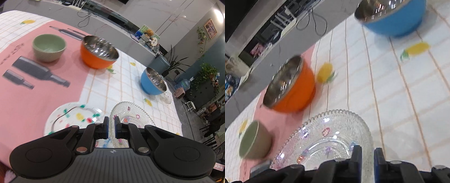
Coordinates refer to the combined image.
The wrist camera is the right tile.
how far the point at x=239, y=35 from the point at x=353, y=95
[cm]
Estimated: 194.8 centimeters.

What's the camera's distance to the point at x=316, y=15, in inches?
59.3 inches.

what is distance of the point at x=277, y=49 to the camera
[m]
I'd estimate 1.703 meters.

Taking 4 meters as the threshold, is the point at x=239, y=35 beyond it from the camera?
No

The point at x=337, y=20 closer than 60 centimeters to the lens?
No

